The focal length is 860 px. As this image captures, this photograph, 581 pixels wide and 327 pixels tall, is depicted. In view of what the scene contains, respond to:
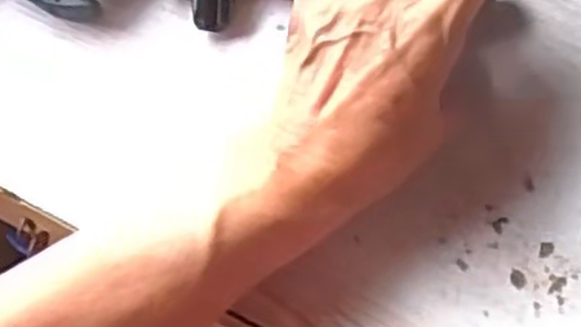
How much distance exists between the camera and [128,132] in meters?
0.42

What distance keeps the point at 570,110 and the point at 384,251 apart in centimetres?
12.2

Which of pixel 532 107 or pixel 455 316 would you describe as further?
pixel 532 107

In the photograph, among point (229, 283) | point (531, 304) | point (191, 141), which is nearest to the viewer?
point (229, 283)

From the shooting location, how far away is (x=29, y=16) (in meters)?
0.45

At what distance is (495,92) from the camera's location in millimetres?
426

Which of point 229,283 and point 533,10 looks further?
point 533,10

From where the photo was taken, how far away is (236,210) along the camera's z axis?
345 mm

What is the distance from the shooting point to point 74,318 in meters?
0.31

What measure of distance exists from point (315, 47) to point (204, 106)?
8.0 centimetres

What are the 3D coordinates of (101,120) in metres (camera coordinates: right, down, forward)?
(-0.094, -0.021, 0.427)

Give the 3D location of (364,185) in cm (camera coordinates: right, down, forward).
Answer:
(3.2, 0.9, 36.9)

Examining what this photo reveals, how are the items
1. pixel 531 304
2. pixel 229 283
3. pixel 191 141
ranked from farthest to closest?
pixel 191 141 → pixel 531 304 → pixel 229 283

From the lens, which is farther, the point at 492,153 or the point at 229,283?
the point at 492,153

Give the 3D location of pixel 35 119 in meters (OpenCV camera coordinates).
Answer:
(-0.127, -0.022, 0.428)

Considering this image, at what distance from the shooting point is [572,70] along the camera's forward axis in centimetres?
43.8

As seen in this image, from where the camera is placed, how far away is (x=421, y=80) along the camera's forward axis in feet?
1.18

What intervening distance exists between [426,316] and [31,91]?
223 millimetres

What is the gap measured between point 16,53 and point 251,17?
123 millimetres

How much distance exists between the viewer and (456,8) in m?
0.36

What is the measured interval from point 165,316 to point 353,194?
0.10m

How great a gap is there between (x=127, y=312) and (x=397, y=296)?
0.13m

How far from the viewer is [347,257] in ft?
1.28
